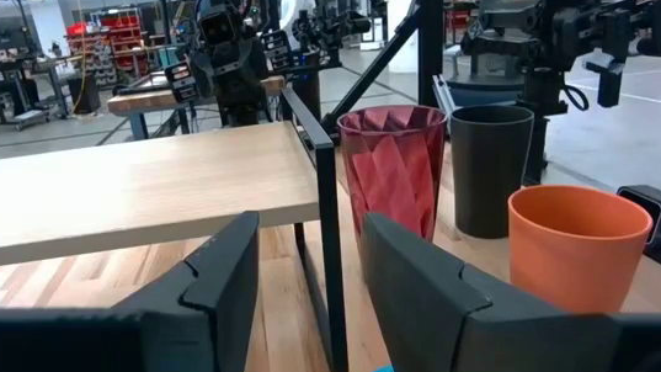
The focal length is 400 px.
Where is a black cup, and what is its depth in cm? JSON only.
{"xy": [490, 168], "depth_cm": 39.4}
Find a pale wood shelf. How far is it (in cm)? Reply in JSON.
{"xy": [95, 189], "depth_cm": 29.0}
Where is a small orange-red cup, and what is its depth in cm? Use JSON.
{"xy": [577, 244], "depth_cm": 24.4}
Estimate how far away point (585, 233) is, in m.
0.295
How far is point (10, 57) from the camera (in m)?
4.235
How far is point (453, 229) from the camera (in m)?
0.449
